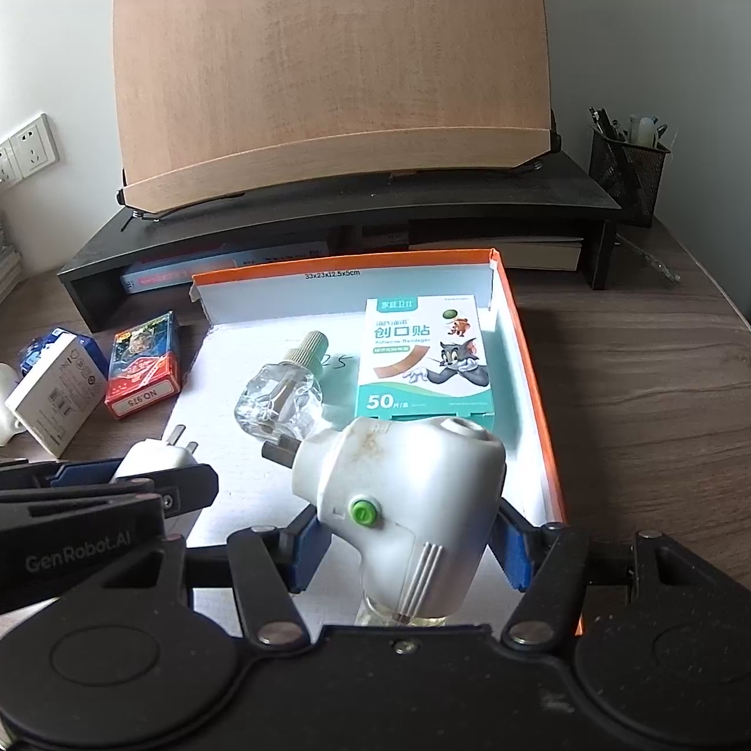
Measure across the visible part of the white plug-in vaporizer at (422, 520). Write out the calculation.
True span ≈ 4.8 cm
Edge pixels: (319, 520), (494, 520)
Span in pixels = 494 - 319 = 175 px
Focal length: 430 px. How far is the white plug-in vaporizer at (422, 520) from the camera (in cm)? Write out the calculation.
Depth = focal length · true span / span in pixels = 430 · 4.8 / 175 = 11.8 cm
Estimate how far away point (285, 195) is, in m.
0.313
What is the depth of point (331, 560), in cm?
19.4
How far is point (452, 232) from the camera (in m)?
0.317
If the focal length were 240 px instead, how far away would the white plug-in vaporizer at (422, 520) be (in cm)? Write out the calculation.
Depth = focal length · true span / span in pixels = 240 · 4.8 / 175 = 6.6 cm
